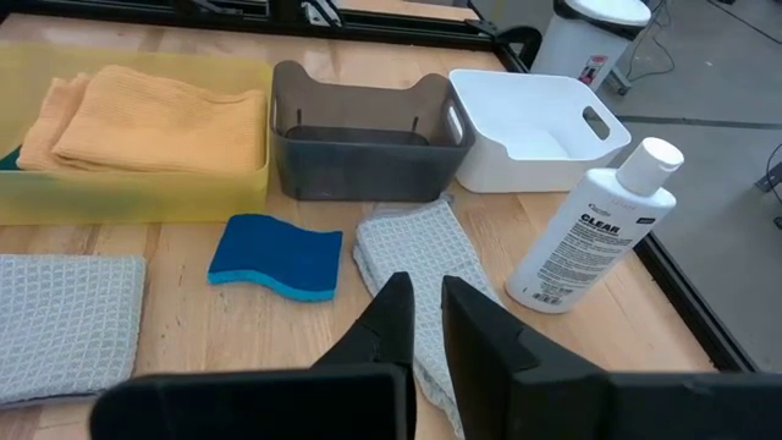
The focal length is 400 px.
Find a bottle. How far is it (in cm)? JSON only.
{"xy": [617, 203], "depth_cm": 26.6}
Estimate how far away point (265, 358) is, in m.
0.295
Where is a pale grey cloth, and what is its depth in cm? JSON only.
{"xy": [71, 295], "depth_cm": 27.9}
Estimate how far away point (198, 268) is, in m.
0.331
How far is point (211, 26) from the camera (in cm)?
58.0
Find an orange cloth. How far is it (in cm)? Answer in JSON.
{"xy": [150, 124], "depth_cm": 36.9}
